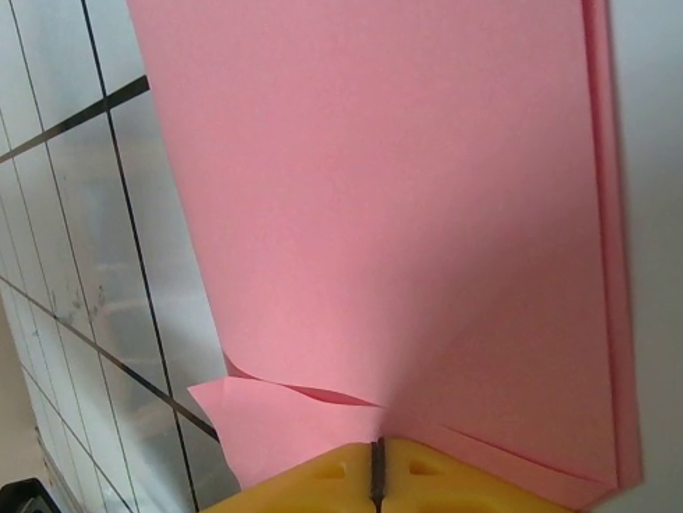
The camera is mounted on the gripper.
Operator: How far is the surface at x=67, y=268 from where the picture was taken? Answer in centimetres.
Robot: 28.1 cm
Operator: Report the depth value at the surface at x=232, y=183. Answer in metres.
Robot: 0.111 m
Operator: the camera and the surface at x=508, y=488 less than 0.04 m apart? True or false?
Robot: False
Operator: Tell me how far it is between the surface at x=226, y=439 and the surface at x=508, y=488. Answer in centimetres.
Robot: 9.1 cm
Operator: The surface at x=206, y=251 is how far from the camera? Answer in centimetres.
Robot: 12.8 cm
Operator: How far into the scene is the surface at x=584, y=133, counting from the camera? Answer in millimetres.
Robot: 54 mm
